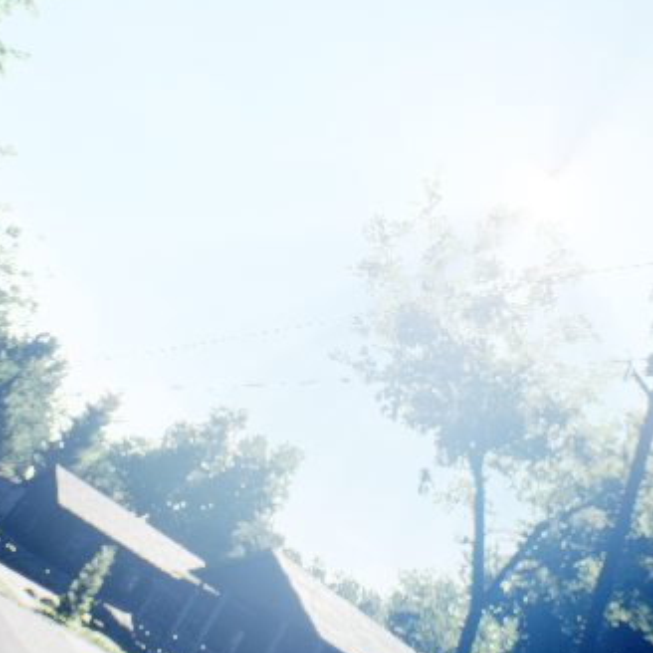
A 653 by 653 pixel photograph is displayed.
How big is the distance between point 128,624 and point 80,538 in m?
20.9

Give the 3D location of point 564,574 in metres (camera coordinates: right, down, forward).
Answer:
(7.22, 7.36, 18.95)

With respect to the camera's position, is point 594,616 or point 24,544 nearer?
point 594,616

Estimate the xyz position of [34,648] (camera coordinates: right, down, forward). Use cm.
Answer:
(-864, 963, 2041)

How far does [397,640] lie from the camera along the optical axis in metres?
31.6

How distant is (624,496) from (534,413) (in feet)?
36.0

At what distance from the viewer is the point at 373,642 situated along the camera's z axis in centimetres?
2776

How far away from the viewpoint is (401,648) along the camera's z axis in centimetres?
3078

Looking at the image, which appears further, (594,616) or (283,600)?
(283,600)

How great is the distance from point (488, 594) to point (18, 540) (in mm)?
38362

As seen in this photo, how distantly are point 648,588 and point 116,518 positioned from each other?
37.1m

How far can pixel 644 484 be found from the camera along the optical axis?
2120 cm

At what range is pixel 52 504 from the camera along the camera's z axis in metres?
47.4

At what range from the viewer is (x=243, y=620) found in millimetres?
35942

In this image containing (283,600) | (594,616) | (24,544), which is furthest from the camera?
(24,544)

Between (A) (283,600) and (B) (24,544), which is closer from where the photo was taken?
(A) (283,600)

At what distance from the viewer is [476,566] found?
20.5 metres

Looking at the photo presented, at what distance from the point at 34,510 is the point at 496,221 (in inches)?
1740

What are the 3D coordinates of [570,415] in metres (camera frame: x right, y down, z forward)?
(7.84, 2.76, 19.82)

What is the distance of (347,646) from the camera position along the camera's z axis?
79.9ft

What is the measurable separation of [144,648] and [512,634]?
82.7 feet

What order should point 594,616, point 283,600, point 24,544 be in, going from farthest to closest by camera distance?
point 24,544
point 283,600
point 594,616

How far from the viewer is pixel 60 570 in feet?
150
